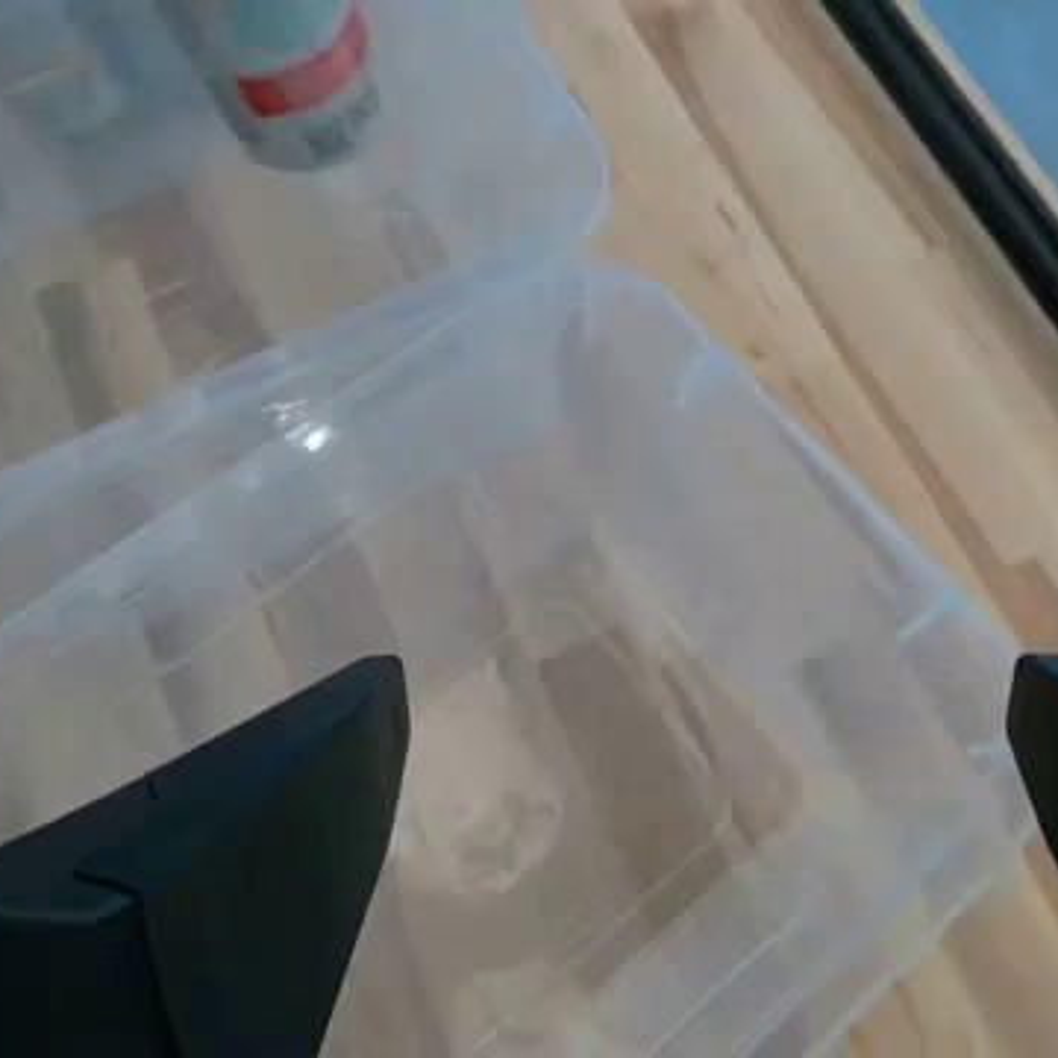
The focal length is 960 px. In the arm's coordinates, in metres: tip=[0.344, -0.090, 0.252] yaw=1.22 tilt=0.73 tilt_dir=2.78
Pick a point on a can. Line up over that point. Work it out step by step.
Can: pixel (277, 48)
Going straight down, the gripper lands at: (649, 840)
Gap right in the image ≈ -0.116 m
Gap up in the image ≈ 0.214 m
Image right, in the arm's axes = (cos(yaw), sin(yaw)) = (cos(1.22), sin(1.22)) = (0.344, 0.939)
Image up, in the arm's axes = (-sin(yaw), cos(yaw)) = (-0.939, 0.344)
Move = gap right × image right + gap up × image up = -0.116 × (0.344, 0.939) + 0.214 × (-0.939, 0.344) = (-0.241, -0.035) m
Target = tip + move = (0.344, -0.090) + (-0.241, -0.035) = (0.103, -0.125) m
Length of the move = √((-0.241)² + (-0.035)²) = 0.244 m
Already lined up (within 0.02 m)? 0.244 ≥ 0.02, so no
